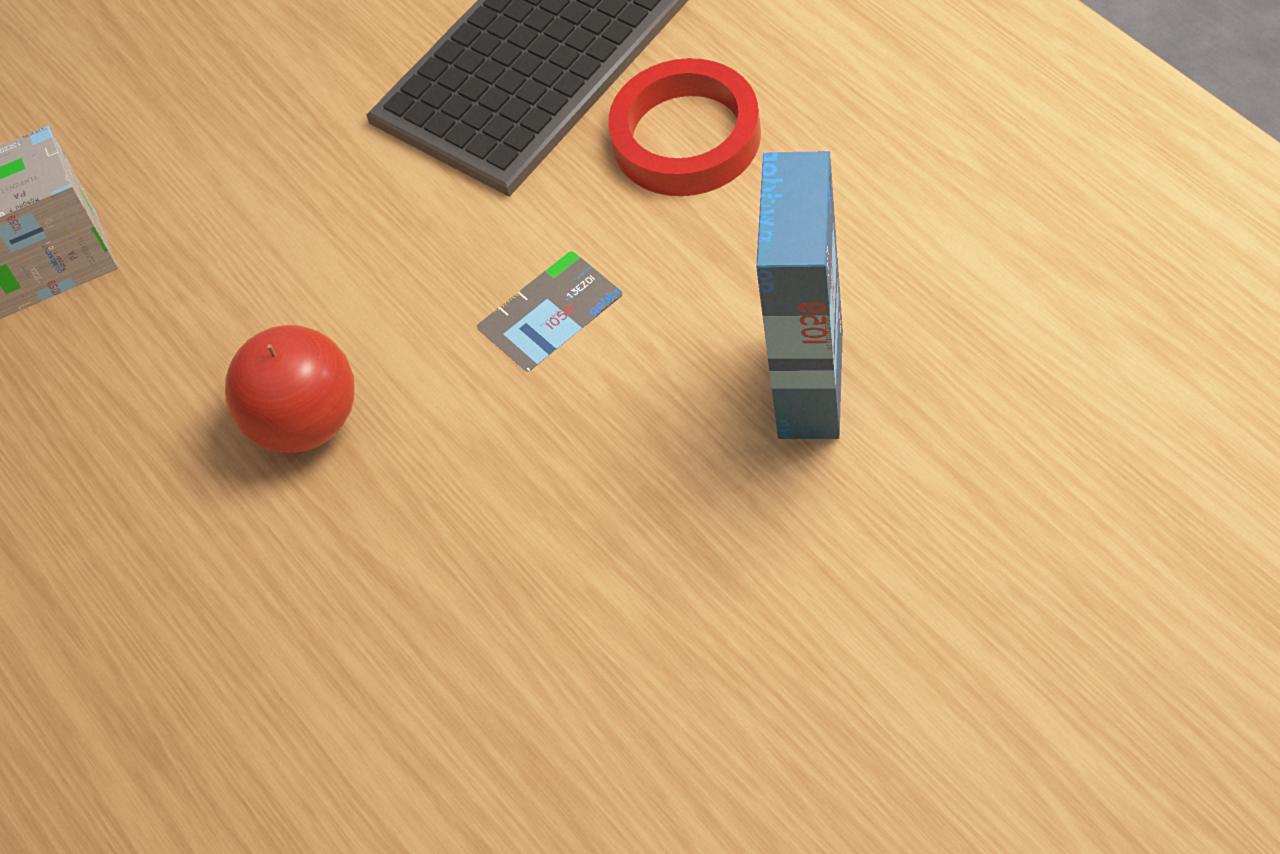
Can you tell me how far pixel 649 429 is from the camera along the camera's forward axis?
1.290 m

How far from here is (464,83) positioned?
1.450 metres

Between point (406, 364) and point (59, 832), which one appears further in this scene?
point (406, 364)

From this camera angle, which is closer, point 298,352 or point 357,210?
point 298,352

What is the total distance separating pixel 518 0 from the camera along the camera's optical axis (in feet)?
4.865

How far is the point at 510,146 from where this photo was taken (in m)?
1.412

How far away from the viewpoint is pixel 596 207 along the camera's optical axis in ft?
4.568

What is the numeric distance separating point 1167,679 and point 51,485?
27.94 inches

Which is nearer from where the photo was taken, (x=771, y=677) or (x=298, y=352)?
(x=771, y=677)

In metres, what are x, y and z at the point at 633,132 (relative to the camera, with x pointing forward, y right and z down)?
(1.423, -0.005, -0.205)

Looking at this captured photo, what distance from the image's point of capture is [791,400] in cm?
123.5

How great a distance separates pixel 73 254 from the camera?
1.387 m

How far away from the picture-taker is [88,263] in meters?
1.399

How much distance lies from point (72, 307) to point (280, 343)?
215mm

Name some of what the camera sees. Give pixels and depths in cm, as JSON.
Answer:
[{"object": "card", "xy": [549, 310], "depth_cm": 134.9}, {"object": "box", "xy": [801, 293], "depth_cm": 114.2}]

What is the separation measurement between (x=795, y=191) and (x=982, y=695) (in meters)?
0.306

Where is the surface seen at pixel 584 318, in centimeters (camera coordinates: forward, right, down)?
(134.2, -3.7, -7.1)

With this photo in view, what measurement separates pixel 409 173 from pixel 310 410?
24.0 cm
